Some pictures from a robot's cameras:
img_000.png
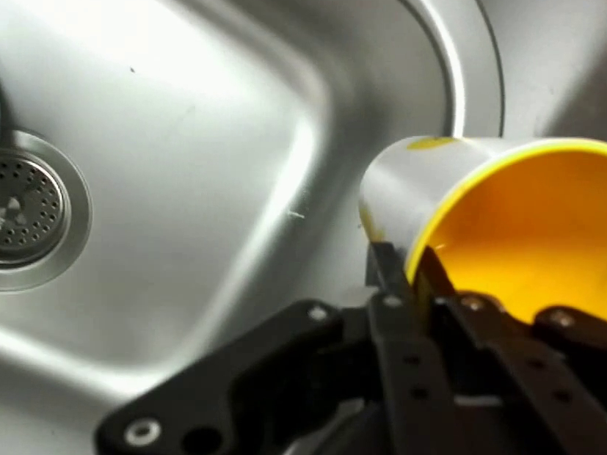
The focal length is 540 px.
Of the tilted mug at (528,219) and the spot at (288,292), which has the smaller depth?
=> tilted mug at (528,219)
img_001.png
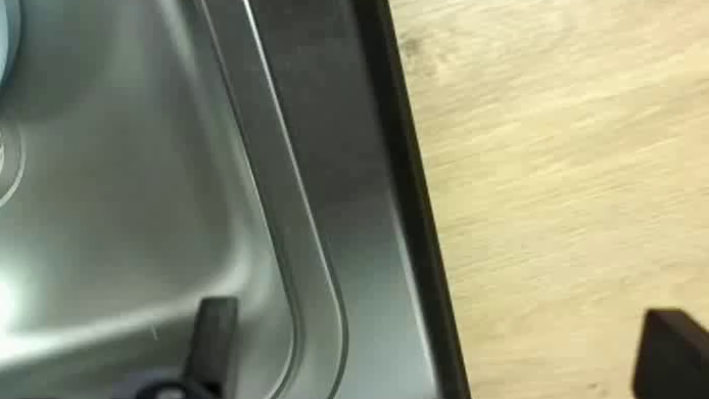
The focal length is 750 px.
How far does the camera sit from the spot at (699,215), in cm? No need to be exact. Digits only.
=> 45
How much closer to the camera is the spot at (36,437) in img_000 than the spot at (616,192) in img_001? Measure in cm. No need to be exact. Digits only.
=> 7
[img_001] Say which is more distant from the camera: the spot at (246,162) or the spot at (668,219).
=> spot at (246,162)
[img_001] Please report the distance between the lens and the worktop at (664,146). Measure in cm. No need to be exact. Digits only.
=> 44
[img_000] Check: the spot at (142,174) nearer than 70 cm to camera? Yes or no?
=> Yes.
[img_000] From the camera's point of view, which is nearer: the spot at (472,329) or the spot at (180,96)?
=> spot at (472,329)
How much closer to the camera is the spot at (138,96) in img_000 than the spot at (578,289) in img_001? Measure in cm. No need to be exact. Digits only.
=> 7
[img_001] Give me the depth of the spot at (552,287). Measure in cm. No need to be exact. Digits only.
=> 45
